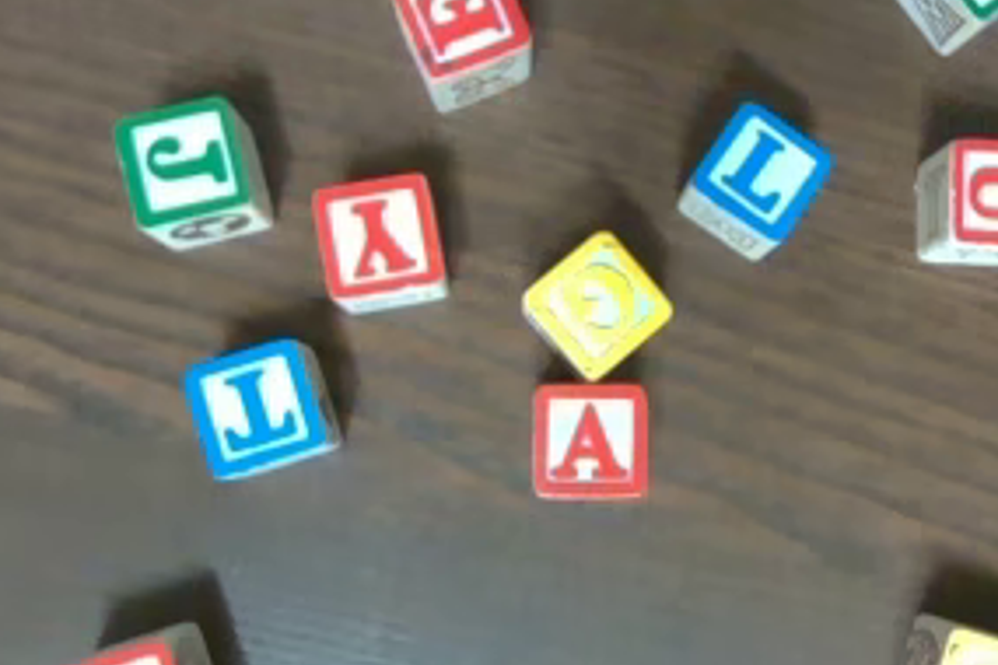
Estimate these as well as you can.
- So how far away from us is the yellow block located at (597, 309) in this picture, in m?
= 0.306
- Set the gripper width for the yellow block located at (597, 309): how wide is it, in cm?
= 3.0
